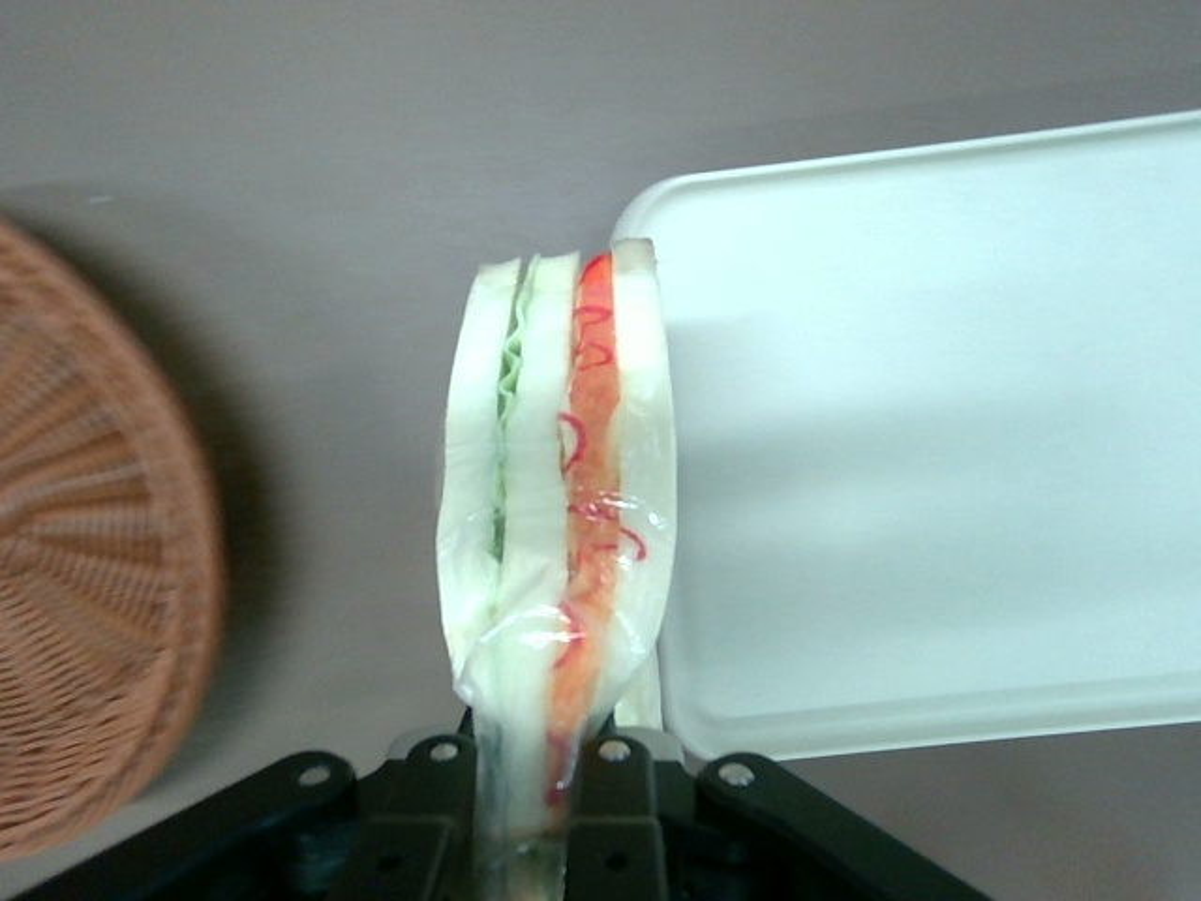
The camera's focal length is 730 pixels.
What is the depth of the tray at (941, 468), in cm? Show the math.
Physical size ≈ 26.9 cm
Opposite edges: (904, 151), (967, 739)
Size in the image = √((967 - 904)² + (739 - 151)²) = 591 px
Depth = focal length × physical size / size in the image = 730 × 26.9 / 591 = 33.2 cm
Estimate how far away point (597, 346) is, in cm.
15.7
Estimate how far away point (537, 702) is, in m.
0.119
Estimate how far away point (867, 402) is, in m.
0.320
